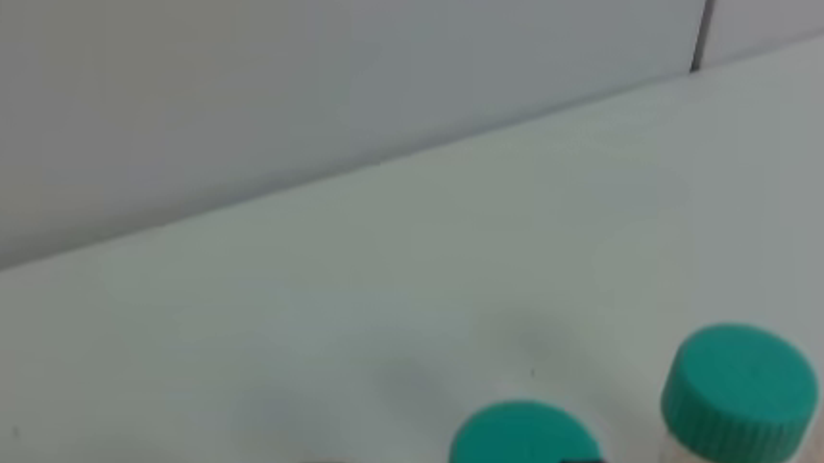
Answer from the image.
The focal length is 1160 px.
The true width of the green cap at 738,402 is 2 cm.
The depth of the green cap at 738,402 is 18 cm.
